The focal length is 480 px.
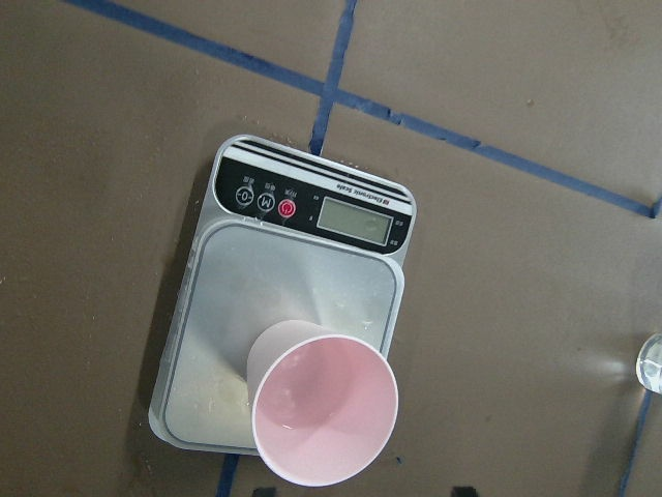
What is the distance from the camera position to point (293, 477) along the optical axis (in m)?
0.241

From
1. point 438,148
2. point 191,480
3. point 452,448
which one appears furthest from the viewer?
point 452,448

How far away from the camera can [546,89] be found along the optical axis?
40.5 centimetres

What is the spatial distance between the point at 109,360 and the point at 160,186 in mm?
120

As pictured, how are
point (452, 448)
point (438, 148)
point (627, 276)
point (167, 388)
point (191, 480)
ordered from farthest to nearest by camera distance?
1. point (627, 276)
2. point (452, 448)
3. point (438, 148)
4. point (191, 480)
5. point (167, 388)

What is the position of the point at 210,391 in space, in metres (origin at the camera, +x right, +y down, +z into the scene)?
(-0.077, 0.089, 0.306)

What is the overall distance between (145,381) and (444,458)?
0.252 m

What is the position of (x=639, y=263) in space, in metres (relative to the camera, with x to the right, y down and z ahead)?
(0.292, 0.012, 0.455)

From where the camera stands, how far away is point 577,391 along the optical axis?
446 millimetres

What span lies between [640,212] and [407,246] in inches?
10.04

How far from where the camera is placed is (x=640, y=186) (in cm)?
44.7

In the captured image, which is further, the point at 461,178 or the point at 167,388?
the point at 461,178

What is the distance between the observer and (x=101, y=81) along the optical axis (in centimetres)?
30.4

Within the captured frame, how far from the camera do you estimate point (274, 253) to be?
310mm

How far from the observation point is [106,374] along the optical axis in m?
0.319

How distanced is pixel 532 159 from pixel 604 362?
20.8 cm

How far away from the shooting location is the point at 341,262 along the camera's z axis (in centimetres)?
32.4

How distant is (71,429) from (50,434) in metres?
0.013

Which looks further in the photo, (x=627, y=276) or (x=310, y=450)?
(x=627, y=276)

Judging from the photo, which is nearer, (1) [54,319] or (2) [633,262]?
(1) [54,319]

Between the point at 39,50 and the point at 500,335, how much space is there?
1.299ft

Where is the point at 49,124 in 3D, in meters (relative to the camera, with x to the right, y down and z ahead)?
(-0.175, -0.078, 0.297)

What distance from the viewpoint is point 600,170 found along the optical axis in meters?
0.430
